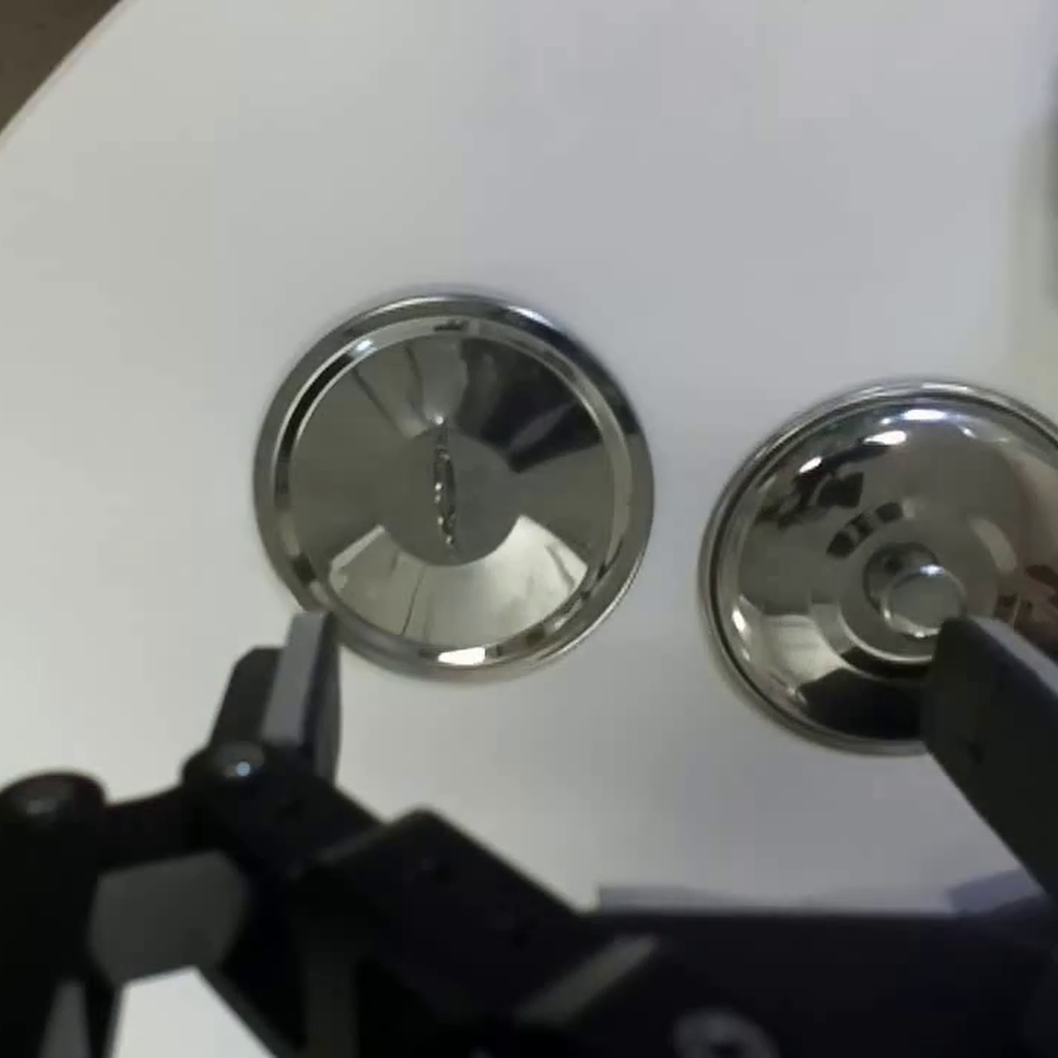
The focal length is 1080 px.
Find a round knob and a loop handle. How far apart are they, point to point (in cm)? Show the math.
Round knob: pixel (923, 597), depth ≈ 26.8 cm
Loop handle: pixel (444, 491), depth ≈ 27.8 cm
Gap across the image ≈ 12.2 cm
Depth gap = 27.8 − 26.8 = 1.0 cm
Distance = √(gap across the image² + depth gap²) = √(12.2² + 1.0²) = 12.2 cm
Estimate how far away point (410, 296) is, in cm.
26.6
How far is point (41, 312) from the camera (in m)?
0.280
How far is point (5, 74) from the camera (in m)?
1.126
